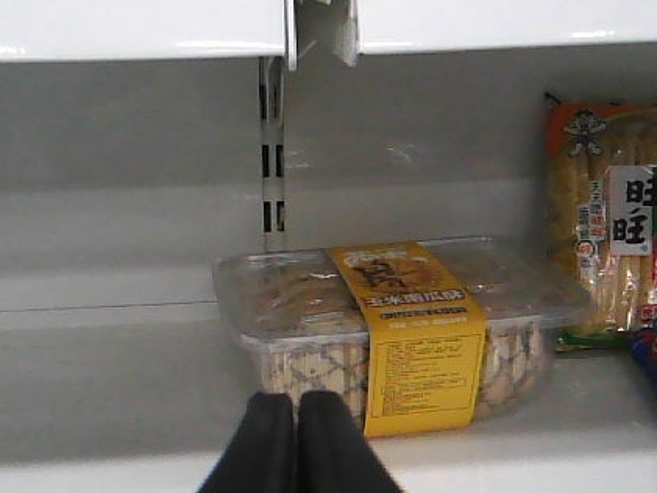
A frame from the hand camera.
**How far does the camera sit from the spot at pixel (631, 283), in meters? A rough figure will do. Tell me briefly.**
Looks like 0.63 m.

**How far away from the viewer does the spot at pixel (244, 184) sit, in meters? A rough figure will do. Tell me briefly.**
Looks like 0.65 m.

**In this picture, how far from the camera is the spot at pixel (603, 418), in meters? A rough figure will do. Tell me briefly.**
Close to 0.54 m.

**Using depth, how far is the spot at pixel (17, 178) from the spot at pixel (359, 155), in meters? A rough figure will do. Tell me briefly.**
I'd say 0.29 m.

